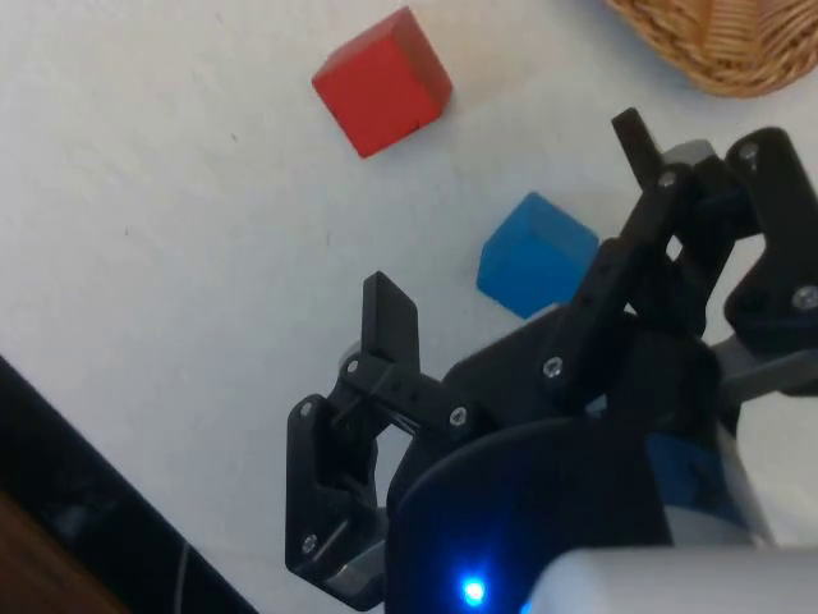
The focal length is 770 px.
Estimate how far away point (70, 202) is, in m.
0.52
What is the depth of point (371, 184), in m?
0.47
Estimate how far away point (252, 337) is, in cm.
56.0
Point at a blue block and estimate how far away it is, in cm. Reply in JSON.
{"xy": [538, 256], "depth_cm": 42.4}
